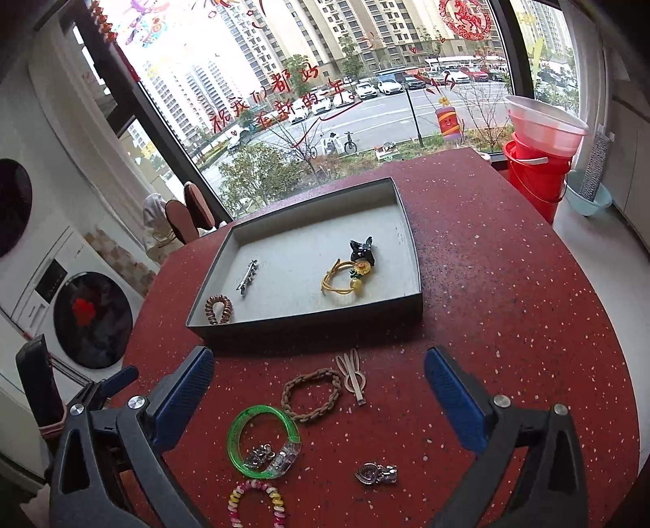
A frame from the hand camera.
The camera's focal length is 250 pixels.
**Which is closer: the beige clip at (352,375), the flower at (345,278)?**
the beige clip

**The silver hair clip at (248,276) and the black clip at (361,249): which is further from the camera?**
the silver hair clip

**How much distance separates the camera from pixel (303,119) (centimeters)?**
94.8 centimeters

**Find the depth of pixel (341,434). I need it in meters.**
0.180 meters

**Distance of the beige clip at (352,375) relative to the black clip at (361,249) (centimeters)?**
14.2 centimeters

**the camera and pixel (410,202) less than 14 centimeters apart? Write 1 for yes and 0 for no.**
0

